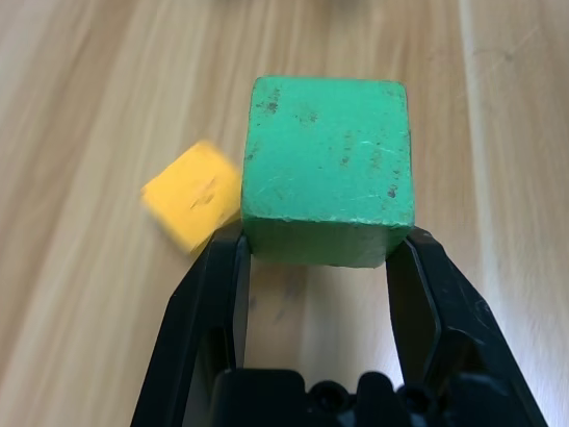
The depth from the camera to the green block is 9.1 cm.
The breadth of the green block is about 3.8 cm.
